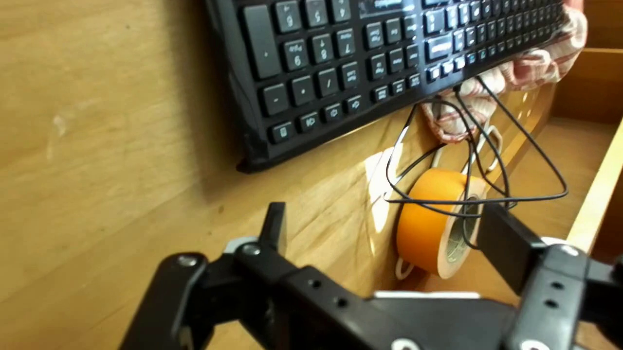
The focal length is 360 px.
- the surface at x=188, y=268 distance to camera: 10 cm
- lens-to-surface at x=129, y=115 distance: 16 cm
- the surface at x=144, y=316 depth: 9 cm
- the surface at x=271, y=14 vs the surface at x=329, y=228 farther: The surface at x=329, y=228
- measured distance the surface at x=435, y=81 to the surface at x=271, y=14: 16 cm
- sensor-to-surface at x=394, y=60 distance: 24 cm
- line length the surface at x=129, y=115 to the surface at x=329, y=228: 18 cm
